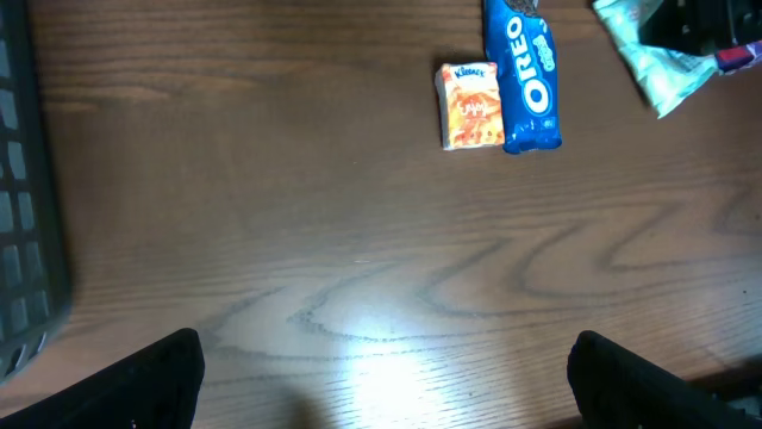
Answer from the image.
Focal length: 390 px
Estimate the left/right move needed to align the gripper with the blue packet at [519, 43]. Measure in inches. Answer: 4.7 in to the right
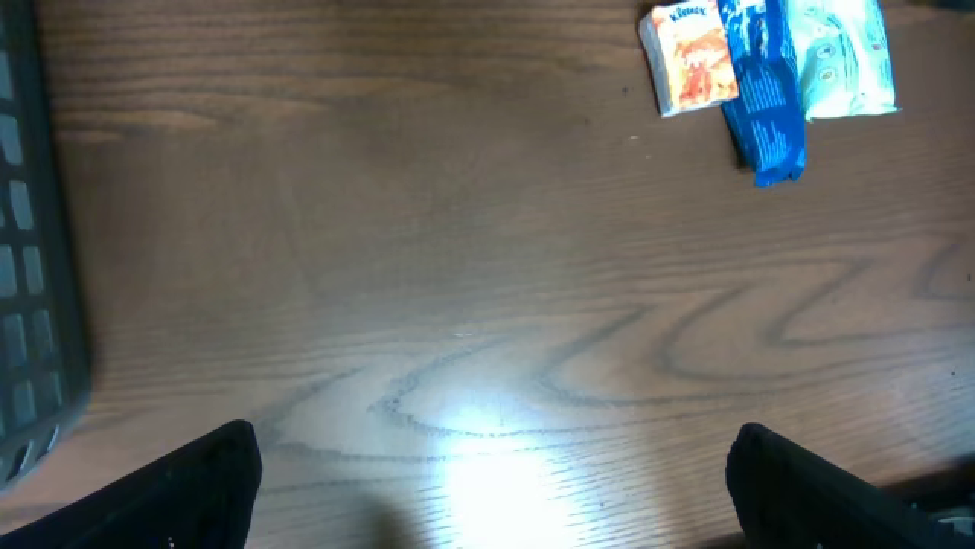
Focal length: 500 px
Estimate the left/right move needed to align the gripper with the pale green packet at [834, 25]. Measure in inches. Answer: 10.3 in to the right
